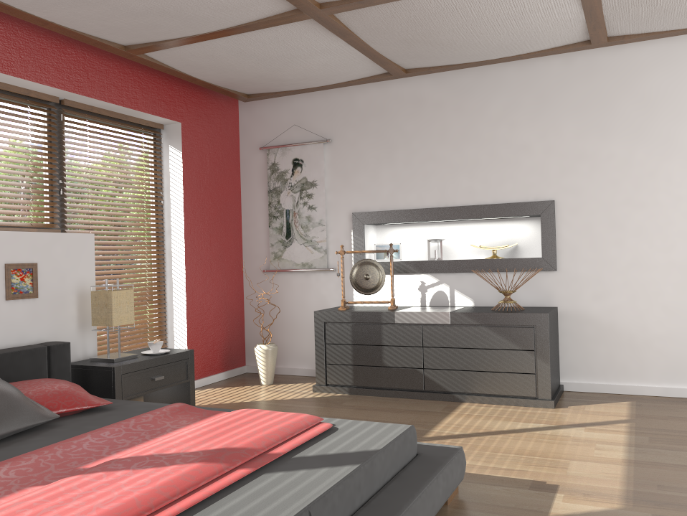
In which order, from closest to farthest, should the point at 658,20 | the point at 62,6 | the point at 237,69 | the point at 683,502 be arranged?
the point at 683,502 < the point at 62,6 < the point at 658,20 < the point at 237,69

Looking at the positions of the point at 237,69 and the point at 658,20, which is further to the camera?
the point at 237,69

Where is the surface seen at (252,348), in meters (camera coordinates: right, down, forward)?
(-0.82, 0.81, 5.70)

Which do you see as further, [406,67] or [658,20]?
[406,67]

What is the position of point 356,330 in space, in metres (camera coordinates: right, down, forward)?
(0.09, 0.53, 4.65)

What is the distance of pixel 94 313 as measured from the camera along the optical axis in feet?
12.6

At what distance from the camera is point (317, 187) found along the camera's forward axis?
17.7 feet

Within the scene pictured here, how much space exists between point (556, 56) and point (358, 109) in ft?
5.18

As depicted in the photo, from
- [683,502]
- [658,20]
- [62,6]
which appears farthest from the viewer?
[658,20]

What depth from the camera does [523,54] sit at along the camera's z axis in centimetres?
437

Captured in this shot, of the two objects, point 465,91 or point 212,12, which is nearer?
point 212,12

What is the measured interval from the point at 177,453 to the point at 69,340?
2057 mm

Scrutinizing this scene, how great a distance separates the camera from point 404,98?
16.6ft

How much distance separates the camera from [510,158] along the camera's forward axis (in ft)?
15.5

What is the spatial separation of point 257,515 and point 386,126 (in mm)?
3871

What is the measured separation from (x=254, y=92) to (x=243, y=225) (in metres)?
1.18

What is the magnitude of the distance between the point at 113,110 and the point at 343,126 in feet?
5.91

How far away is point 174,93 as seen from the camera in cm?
494

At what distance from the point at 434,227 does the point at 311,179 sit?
1.12m

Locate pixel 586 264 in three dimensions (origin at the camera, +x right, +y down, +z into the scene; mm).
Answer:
(1726, 46, 4496)

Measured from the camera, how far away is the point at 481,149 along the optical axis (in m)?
4.80

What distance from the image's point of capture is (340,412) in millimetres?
4135

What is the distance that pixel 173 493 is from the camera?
1.80 m
